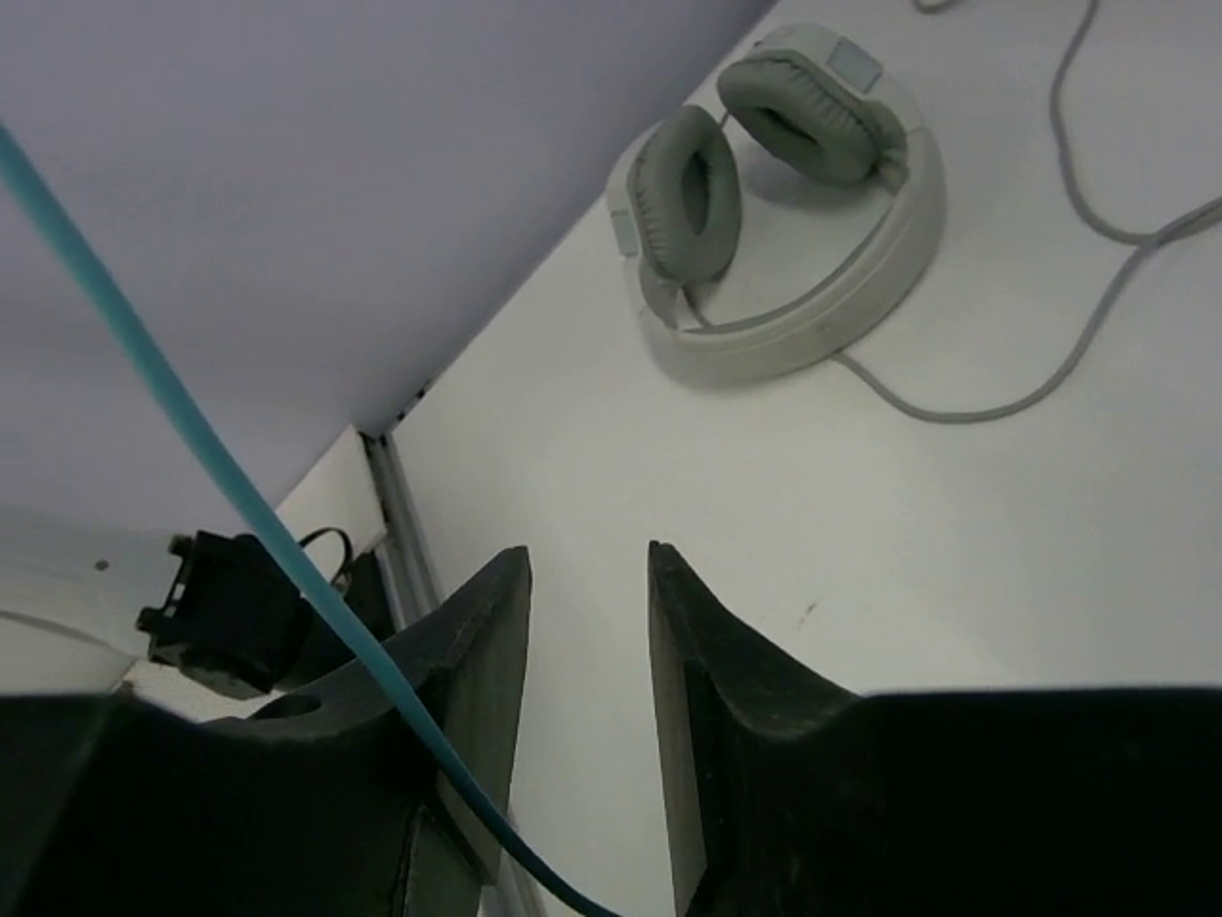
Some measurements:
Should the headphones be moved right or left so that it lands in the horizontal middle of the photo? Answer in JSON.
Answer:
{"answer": "left"}
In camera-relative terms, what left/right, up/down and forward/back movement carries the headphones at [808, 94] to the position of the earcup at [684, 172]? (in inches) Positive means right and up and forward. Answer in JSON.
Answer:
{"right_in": -2.3, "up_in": -0.5, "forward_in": 2.8}
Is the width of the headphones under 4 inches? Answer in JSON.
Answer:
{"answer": false}
